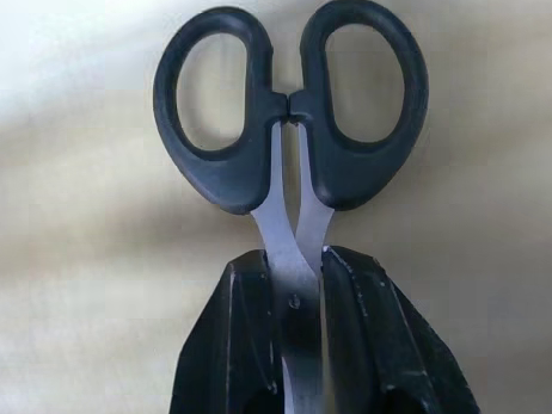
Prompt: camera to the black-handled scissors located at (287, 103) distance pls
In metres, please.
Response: 0.104

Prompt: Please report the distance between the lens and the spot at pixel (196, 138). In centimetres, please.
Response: 11.5

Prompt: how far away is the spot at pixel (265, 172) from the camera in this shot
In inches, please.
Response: 3.9

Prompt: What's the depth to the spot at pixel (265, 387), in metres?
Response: 0.063

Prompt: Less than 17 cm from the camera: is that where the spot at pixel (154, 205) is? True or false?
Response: True

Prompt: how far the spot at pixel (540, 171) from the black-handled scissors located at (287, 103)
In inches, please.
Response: 2.4

